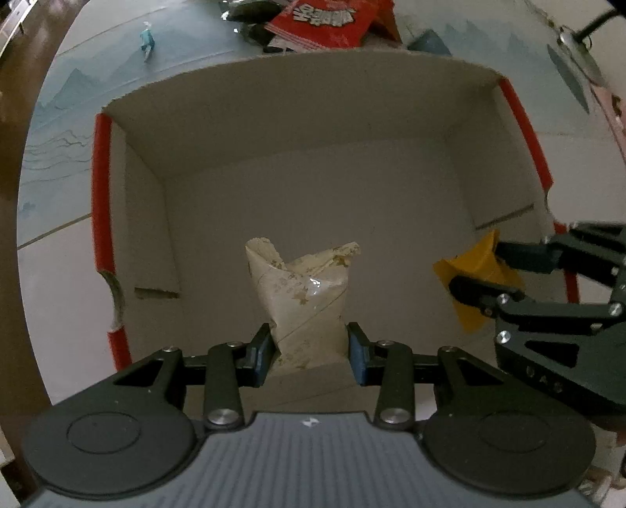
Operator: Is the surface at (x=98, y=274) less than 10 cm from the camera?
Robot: No.
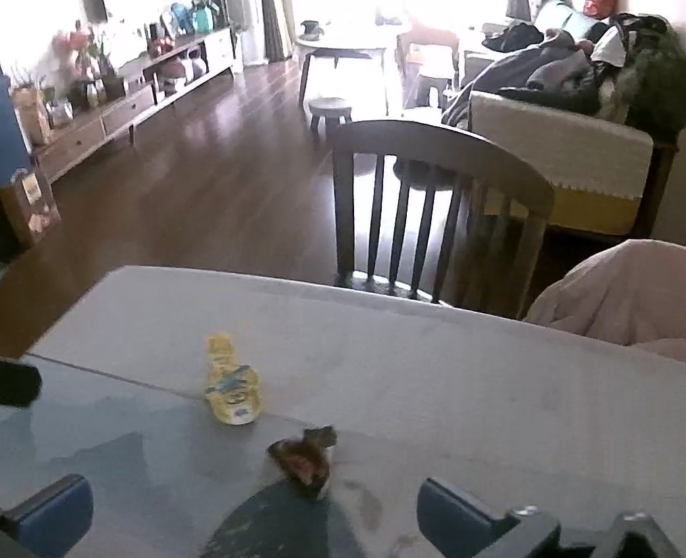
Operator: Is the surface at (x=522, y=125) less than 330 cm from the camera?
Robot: Yes.
